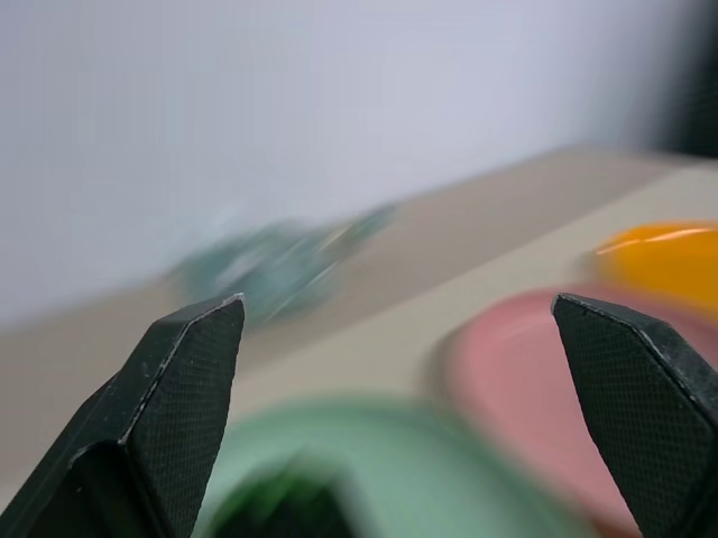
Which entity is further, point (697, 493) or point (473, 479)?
point (473, 479)

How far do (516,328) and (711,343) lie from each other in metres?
0.115

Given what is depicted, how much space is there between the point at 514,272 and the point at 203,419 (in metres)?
0.376

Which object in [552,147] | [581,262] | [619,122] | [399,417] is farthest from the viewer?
[619,122]

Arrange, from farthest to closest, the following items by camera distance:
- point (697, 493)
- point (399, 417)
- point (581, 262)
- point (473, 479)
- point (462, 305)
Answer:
point (581, 262) → point (462, 305) → point (399, 417) → point (473, 479) → point (697, 493)

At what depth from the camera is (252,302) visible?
35.6 cm

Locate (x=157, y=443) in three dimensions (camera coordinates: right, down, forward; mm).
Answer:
(-29, 25, 62)

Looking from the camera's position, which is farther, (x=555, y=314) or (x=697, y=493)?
(x=555, y=314)

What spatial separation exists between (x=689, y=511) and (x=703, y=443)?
11mm

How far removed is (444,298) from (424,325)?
46 mm

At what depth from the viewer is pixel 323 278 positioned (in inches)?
16.60

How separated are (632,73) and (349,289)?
34.24 inches

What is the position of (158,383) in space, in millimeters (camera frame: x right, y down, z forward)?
(-29, 16, 63)

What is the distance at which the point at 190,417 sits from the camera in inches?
2.83

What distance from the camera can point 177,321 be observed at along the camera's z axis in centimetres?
7.6

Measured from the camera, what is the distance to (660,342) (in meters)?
0.070

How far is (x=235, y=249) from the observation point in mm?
433

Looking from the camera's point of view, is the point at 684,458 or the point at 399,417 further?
the point at 399,417

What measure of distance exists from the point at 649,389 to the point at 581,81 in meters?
0.895

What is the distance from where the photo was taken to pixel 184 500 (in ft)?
0.225

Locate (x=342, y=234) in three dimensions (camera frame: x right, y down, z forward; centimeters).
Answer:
(-1.5, -3.4, 41.7)

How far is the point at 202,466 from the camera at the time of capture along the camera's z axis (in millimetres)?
76

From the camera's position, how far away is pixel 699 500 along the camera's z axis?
0.060 m
